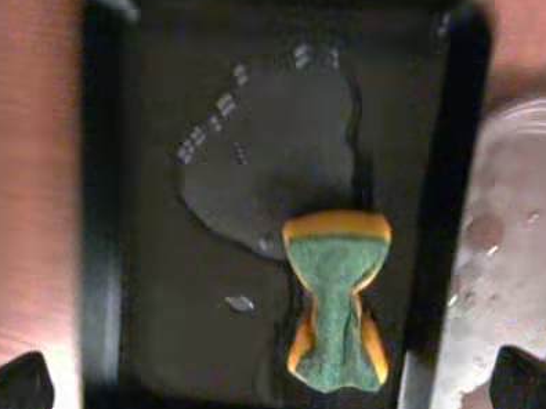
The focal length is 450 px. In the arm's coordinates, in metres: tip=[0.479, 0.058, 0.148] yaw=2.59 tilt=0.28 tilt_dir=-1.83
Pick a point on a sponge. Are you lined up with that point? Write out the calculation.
Sponge: at (336, 241)
Going straight down, the gripper lands at: (295, 233)
Error right in the picture: about 0.020 m
Error up in the picture: about -0.002 m
Picture right, in the arm's axes = (cos(yaw), sin(yaw)) = (cos(2.59), sin(2.59)) = (-0.852, 0.524)
Picture up, in the arm's axes = (-sin(yaw), cos(yaw)) = (-0.524, -0.852)
Move = error right * picture right + error up * picture up = 0.020 * (-0.852, 0.524) + (-0.002) * (-0.524, -0.852) = (-0.016, 0.012) m
Goal = tip + move = (0.479, 0.058) + (-0.016, 0.012) = (0.463, 0.070) m
Distance to move = sqrt((-0.016)^2 + 0.012^2) = 0.02000 m
Lined up (within 0.02 m)? 0.02000 >= 0.02, so no
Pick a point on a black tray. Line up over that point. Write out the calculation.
Black tray: at (192, 393)
Going straight down, the gripper lands at: (295, 233)
Error right in the picture: about -0.063 m
Error up in the picture: about -0.110 m
Picture right, in the arm's axes = (cos(yaw), sin(yaw)) = (cos(2.59), sin(2.59)) = (-0.852, 0.524)
Picture up, in the arm's axes = (-sin(yaw), cos(yaw)) = (-0.524, -0.852)
Move = error right * picture right + error up * picture up = -0.063 * (-0.852, 0.524) + (-0.110) * (-0.524, -0.852) = (0.111, 0.061) m
Goal = tip + move = (0.479, 0.058) + (0.111, 0.061) = (0.590, 0.119) m
Distance to move = sqrt(0.111^2 + 0.061^2) = 0.127 m
Lined up already (within 0.02 m)? 0.127 >= 0.02, so no
